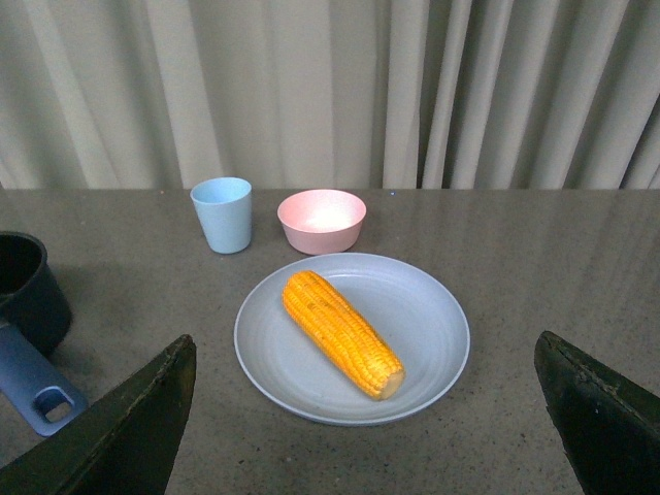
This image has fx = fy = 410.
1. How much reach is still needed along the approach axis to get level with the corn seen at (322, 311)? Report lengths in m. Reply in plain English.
Along where the gripper points, the separation between its tips and the corn seen at (322, 311) is 0.229 meters.
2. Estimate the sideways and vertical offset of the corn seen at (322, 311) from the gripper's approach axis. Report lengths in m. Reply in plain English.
Aligning the claw with the corn seen at (322, 311) in the tool frame takes 0.016 meters left and 0.171 meters down.
